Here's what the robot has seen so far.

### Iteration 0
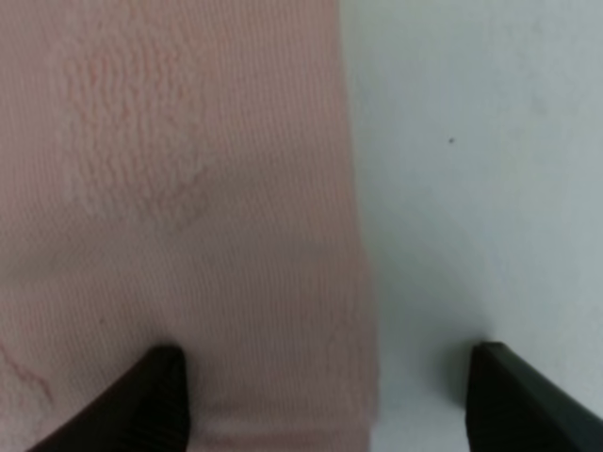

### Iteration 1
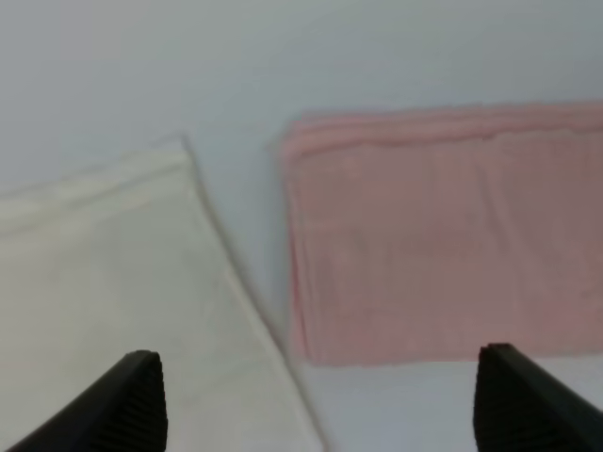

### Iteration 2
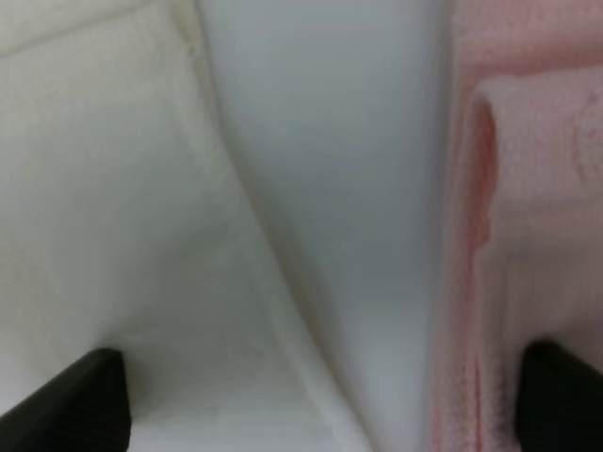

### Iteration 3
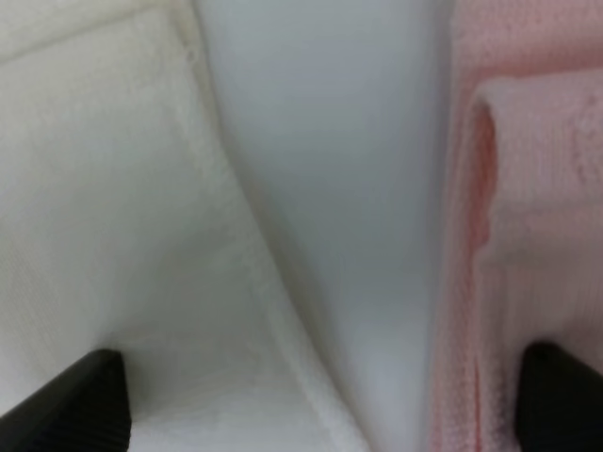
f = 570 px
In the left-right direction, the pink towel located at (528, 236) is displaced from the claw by 0.04 metres to the right.
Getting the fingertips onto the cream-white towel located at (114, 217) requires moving 0.04 metres to the left, 0.03 metres up and 0.00 metres forward.
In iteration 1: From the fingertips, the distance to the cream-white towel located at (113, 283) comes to 0.19 metres.
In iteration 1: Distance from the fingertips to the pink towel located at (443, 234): 0.17 metres.
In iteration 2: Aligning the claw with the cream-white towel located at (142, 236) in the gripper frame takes 0.04 metres to the left and 0.03 metres up.
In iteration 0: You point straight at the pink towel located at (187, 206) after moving 0.03 metres to the left and 0.04 metres up.
